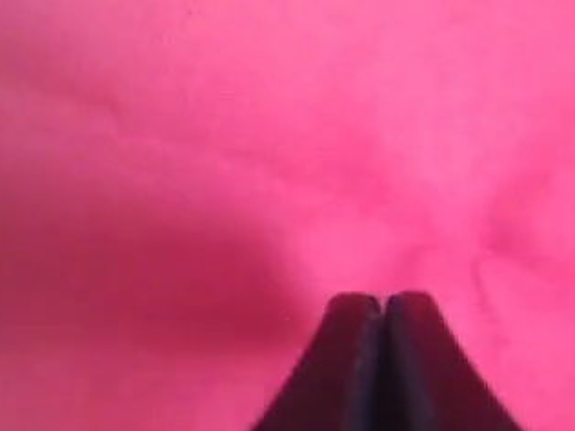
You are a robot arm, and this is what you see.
Tell me the distance from the camera to the surface at (450, 360). Answer: 97 mm.
Can you see whether the surface at (439, 424) or the surface at (392, 317) is farther from the camera? Answer: The surface at (392, 317).
distance camera the surface at (381, 350) Answer: 101 mm.
